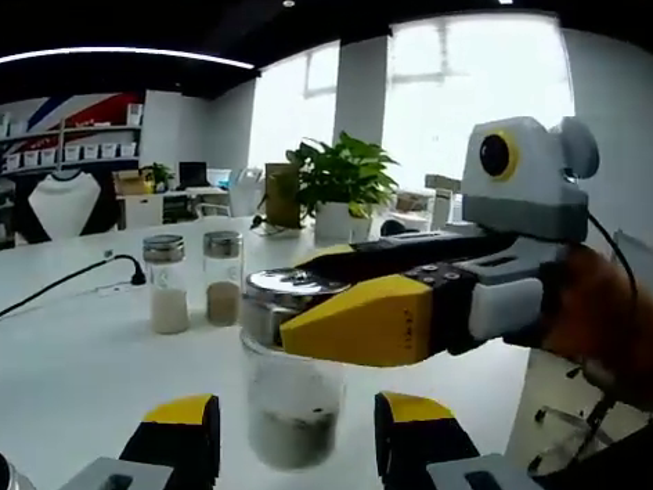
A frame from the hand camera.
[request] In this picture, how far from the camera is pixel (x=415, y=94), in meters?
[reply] 2.33
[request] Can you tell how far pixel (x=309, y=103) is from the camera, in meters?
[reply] 3.26
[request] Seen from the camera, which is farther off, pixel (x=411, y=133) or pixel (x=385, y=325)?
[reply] pixel (x=411, y=133)
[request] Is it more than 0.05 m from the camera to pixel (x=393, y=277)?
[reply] yes
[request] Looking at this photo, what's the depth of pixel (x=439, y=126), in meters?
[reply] 2.24
